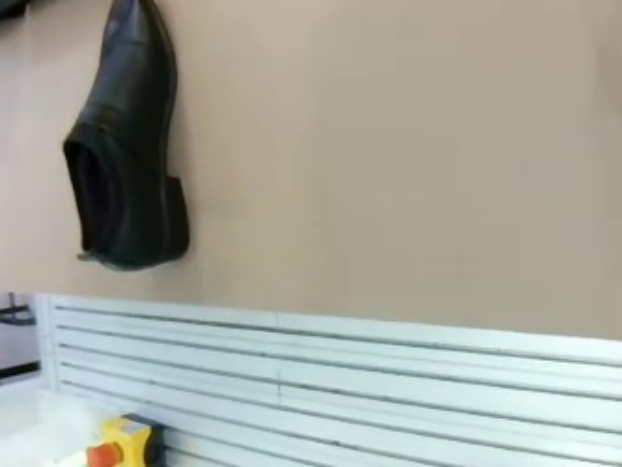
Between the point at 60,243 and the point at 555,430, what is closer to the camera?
the point at 555,430

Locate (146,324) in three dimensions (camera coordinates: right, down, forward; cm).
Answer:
(-22.4, 11.9, 89.7)

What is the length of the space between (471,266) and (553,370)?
17.2 centimetres

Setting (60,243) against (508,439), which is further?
(60,243)

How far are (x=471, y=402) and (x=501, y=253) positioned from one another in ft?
0.73

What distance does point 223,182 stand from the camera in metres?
0.59

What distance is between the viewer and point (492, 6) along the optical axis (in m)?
0.44

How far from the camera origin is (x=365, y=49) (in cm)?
49.9

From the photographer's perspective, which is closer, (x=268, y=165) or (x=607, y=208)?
(x=607, y=208)

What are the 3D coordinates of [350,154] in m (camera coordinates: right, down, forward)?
(0.029, -0.061, 0.514)

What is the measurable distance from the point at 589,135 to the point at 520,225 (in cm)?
7.6

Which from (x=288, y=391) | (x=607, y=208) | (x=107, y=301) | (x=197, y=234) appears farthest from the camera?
(x=107, y=301)

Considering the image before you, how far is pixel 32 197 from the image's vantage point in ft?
2.60

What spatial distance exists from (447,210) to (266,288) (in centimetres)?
18.2

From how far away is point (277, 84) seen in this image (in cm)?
55.1

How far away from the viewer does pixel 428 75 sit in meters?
0.47

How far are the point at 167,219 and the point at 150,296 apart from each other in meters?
0.11

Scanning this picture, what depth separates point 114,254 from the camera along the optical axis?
0.57 meters

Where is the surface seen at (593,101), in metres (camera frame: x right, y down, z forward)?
(0.176, -0.087, 0.400)

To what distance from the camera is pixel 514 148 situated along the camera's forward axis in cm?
43.5

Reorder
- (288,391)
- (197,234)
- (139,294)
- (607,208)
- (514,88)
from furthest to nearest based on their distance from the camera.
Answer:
(288,391), (139,294), (197,234), (514,88), (607,208)

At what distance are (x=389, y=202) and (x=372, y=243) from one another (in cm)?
3.4

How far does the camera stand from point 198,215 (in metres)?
0.61
